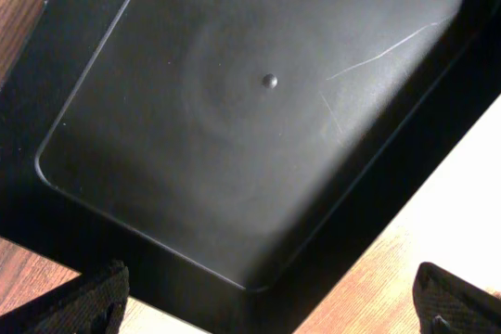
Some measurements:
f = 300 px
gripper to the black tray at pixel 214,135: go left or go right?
The answer is left.
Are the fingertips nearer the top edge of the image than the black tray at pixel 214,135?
No.
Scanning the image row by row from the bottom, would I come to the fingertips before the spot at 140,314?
No.
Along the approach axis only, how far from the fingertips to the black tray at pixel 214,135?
The black tray at pixel 214,135 is 0.099 m ahead.
